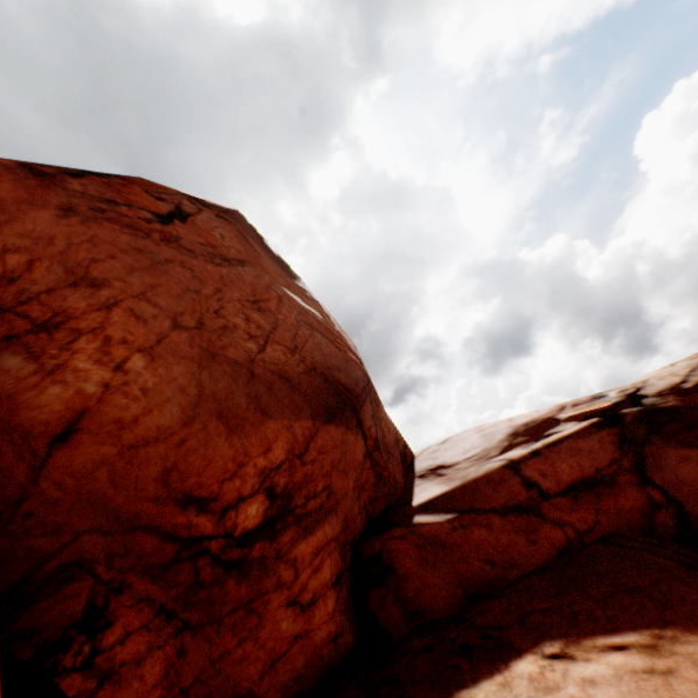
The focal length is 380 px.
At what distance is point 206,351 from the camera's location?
6.60 m

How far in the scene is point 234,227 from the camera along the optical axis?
35.0ft

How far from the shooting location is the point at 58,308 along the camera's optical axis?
5.35m

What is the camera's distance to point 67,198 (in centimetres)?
658

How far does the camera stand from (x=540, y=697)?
190 inches

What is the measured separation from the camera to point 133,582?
211 inches

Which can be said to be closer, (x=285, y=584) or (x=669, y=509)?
(x=285, y=584)

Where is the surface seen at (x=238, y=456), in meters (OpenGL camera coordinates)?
(-1.79, -1.73, -6.04)

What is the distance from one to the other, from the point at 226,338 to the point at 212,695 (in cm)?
567

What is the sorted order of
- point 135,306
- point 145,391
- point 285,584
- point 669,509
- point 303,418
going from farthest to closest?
point 669,509
point 303,418
point 285,584
point 135,306
point 145,391

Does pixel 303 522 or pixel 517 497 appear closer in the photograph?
pixel 303 522

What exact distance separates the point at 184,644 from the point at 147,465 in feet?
9.04

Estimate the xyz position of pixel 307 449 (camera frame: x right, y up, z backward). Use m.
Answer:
(-0.78, -1.87, -7.00)

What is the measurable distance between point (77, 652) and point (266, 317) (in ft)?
20.3

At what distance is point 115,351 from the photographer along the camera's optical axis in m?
5.42

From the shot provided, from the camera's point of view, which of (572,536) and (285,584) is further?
(572,536)

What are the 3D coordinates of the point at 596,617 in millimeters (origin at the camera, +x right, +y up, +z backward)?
(3831, -4172, -5871)

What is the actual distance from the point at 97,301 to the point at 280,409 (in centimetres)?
342

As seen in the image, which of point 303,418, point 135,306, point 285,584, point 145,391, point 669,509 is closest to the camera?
point 145,391

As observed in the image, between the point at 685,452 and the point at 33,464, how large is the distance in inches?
481

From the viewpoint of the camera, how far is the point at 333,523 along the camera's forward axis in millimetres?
7232

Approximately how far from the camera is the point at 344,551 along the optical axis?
24.9ft

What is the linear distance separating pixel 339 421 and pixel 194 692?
4797 millimetres
